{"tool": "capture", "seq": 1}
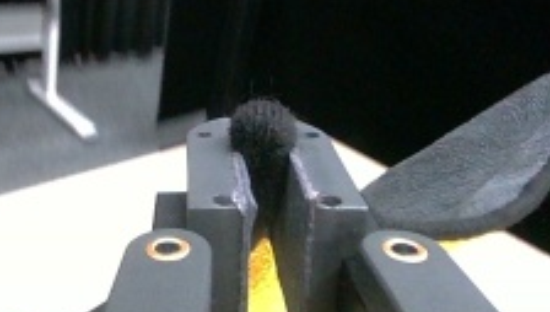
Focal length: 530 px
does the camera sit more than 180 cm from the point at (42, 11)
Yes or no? Yes.
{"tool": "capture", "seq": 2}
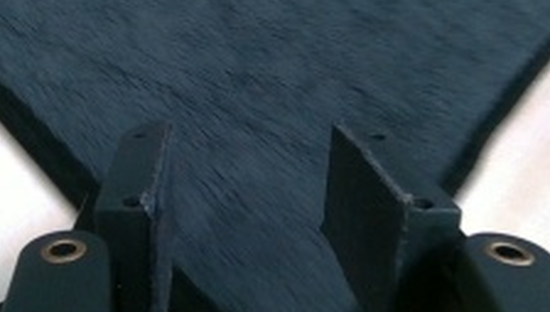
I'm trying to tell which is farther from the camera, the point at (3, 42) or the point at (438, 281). The point at (3, 42).
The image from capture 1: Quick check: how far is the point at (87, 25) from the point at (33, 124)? 82 cm.
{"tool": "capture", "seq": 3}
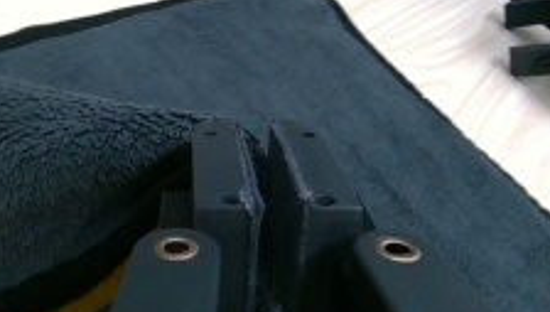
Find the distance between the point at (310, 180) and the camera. 9 cm.
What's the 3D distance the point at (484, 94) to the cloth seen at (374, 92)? 11 cm.
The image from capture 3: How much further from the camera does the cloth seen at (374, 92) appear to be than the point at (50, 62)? 10 cm.
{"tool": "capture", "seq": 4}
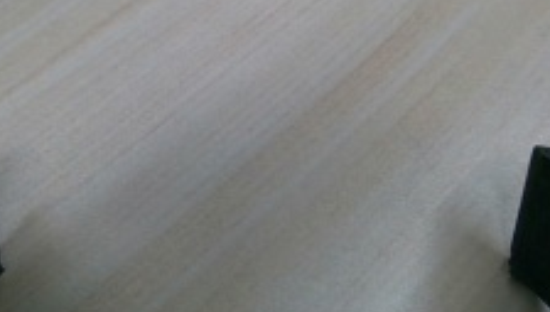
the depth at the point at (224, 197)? 10 cm.
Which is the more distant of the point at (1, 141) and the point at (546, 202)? The point at (1, 141).
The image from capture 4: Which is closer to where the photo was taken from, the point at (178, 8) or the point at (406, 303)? The point at (406, 303).
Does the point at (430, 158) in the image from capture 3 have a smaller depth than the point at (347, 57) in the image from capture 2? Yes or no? No.
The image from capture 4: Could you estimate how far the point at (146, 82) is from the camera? 11 cm.
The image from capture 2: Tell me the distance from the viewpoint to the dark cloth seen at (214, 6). 22 cm.
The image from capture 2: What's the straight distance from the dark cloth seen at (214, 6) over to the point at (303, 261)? 12 cm.
